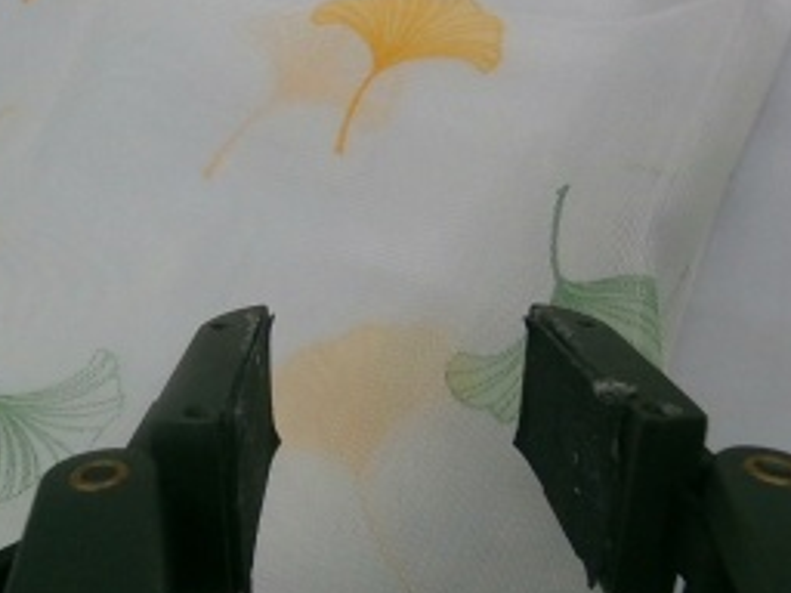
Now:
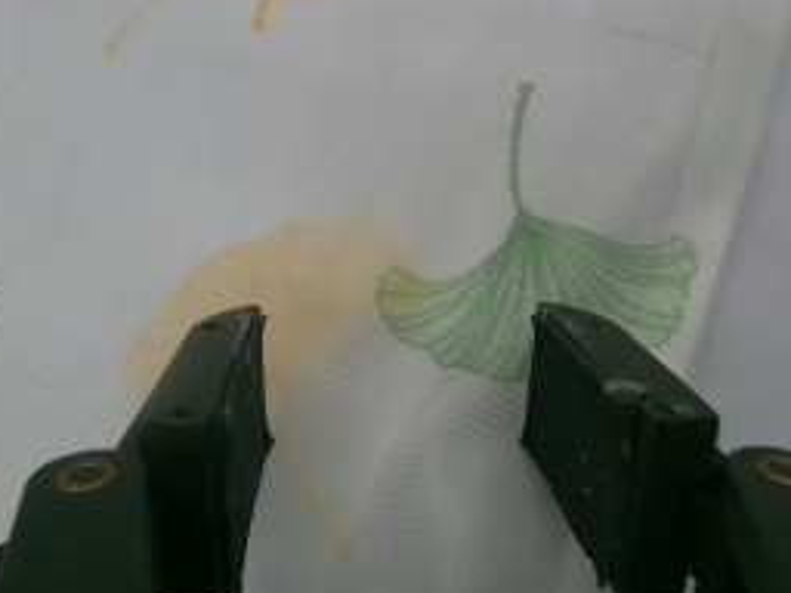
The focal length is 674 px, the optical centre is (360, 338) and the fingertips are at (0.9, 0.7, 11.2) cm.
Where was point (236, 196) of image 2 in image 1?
[321, 299]
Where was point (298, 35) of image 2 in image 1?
[371, 159]
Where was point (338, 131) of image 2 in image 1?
[406, 240]
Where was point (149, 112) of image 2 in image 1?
[246, 227]
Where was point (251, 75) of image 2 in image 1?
[333, 195]
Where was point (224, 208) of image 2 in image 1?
[311, 310]
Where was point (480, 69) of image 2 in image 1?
[522, 183]
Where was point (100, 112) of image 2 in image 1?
[204, 226]
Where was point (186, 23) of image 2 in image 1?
[276, 149]
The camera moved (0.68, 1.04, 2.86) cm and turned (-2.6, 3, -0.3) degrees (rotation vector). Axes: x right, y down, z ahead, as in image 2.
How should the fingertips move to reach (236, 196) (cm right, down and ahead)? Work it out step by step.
Match in image 1: (321, 299)
Lens distortion: small
With the camera's turn undone = (321, 299) rotated by (2.6, -3, 0.3) degrees = (286, 268)
Parallax in y = 268 − 196 = 72 px
Pixels from centre = 268 − 338 = -70 px
Depth = (focal length × move down − pixels from centre × move ahead) ÷ parallax = (674 × 1.04 − (-70) × 2.86) ÷ 72 = (700.96 − (-200.2)) ÷ 72 = 901.16 ÷ 72 = 12.5 cm
Right of the camera = (x − centre x) × depth ÷ focal length = (236 − 360) × 12.5 ÷ 674 = -2.3 cm
Down from the camera = (y − centre y) × depth ÷ focal length = (196 − 338) × 12.5 ÷ 674 = -2.6 cm
Offset = (right, down, depth) − fingertips = (-2.3, -2.6, 12.5) − (0.9, 0.7, 11.2) = (-3.2, -3.3, 1.3) cm
Would closing now pinch that exact spot? no
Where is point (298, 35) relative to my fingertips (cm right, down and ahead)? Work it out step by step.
Match in image 1: (371, 159)
Lens distortion: small
With the camera's turn undone = (371, 159) rotated by (2.6, -3, 0.3) degrees = (337, 126)
Parallax in y = 126 − 35 = 91 px
Pixels from centre = 126 − 338 = -212 px
Depth = (focal length × move down − pixels from centre × move ahead) ÷ parallax = (674 × 1.04 − (-212) × 2.86) ÷ 91 = (700.96 − (-606.32)) ÷ 91 = 1307.28 ÷ 91 = 14.4 cm
Right of the camera = (x − centre x) × depth ÷ focal length = (298 − 360) × 14.4 ÷ 674 = -1.3 cm
Down from the camera = (y − centre y) × depth ÷ focal length = (35 − 338) × 14.4 ÷ 674 = -6.5 cm
Offset = (right, down, depth) − fingertips = (-1.3, -6.5, 14.4) − (0.9, 0.7, 11.2) = (-2.2, -7.2, 3.2) cm
Would closing now pinch that exact spot? no
